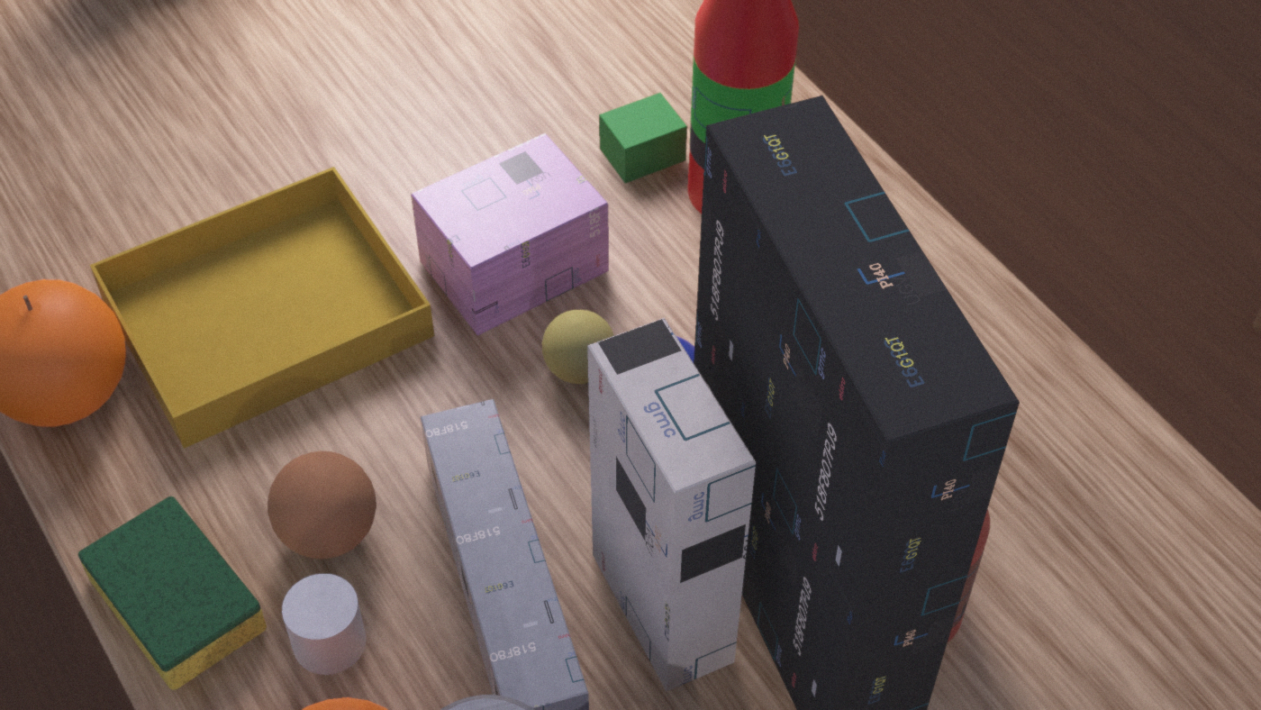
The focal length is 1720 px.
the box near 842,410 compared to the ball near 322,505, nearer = box
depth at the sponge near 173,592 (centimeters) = 88.5
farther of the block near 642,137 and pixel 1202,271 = pixel 1202,271
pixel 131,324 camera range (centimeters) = 102.6
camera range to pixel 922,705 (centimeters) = 84.7
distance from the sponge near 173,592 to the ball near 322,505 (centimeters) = 8.8
